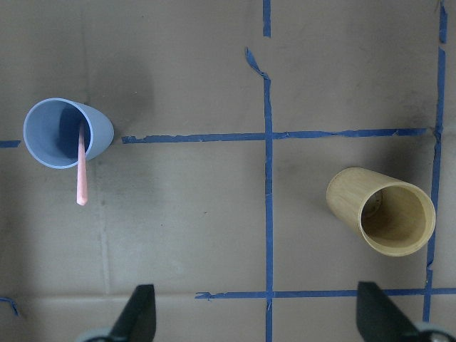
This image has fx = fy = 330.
Could you work out how far sideways the hand has to go to line up with the tan wooden cylinder holder at (380, 211)? Answer: Maybe 20.0cm right.
How far forward is the tan wooden cylinder holder at (380, 211), measured from the fingertips along where the gripper points? Answer: Still 30.1cm.
